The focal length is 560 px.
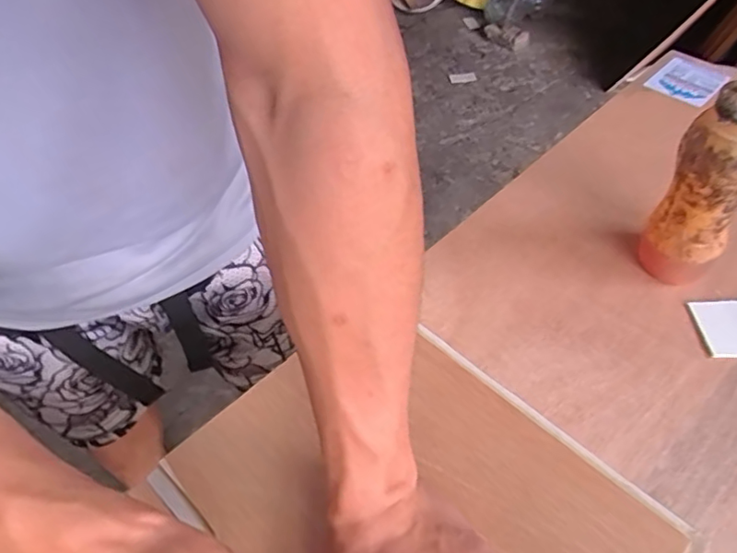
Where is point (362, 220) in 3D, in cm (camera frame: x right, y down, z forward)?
(-0.2, -2.1, 21.1)

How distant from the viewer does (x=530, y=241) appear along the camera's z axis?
504 mm

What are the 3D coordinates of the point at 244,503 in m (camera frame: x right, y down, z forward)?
(-0.076, 0.141, 0.361)

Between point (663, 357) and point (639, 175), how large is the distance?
0.205 meters

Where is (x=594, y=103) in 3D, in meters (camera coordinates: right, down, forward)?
(0.827, -0.632, 1.978)

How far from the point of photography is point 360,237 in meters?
0.214

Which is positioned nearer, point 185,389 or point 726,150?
point 726,150

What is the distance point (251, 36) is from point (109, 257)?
0.307m

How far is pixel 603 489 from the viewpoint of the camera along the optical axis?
34.5 centimetres

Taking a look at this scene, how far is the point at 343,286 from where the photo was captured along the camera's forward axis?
228mm

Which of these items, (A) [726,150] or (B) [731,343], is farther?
(B) [731,343]

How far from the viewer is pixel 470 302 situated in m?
0.455

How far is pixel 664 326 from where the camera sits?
1.395 ft

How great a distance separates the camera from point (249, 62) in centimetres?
19.0

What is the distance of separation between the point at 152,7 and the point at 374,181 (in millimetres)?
130

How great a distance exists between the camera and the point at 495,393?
15.65 inches

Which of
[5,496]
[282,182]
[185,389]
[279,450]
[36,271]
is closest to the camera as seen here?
[282,182]

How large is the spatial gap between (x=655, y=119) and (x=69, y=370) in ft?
2.128

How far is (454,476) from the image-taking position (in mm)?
362

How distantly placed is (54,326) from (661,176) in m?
0.559

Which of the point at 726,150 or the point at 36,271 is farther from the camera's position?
the point at 36,271

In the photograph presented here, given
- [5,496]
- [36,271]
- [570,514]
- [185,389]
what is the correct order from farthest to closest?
[185,389] → [36,271] → [570,514] → [5,496]

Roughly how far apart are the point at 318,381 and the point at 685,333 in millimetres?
313
